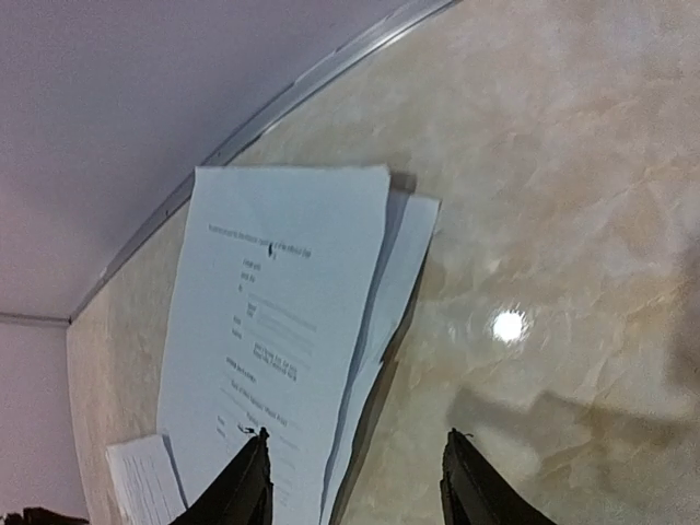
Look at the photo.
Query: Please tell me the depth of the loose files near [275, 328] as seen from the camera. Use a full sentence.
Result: From the lens, the loose files near [275, 328] are about 21.7 cm away.
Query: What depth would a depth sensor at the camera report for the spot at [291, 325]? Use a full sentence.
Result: The camera sees the spot at [291, 325] at a depth of 20.8 cm.
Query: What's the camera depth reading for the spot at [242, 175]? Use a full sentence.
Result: The z-distance from the camera to the spot at [242, 175] is 26.3 cm.
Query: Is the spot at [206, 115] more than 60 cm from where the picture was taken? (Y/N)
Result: N.
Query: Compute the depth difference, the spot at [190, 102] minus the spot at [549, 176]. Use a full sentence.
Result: How much farther the spot at [190, 102] is than the spot at [549, 176] from the camera: 12.9 cm.
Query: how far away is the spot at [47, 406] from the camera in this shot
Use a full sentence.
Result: The range from the camera to the spot at [47, 406] is 65.6 cm.
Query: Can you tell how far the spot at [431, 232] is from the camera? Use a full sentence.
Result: In this image, the depth of the spot at [431, 232] is roughly 16.2 cm.
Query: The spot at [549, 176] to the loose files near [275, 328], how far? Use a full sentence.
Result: The distance separating the spot at [549, 176] and the loose files near [275, 328] is roughly 16.8 cm.
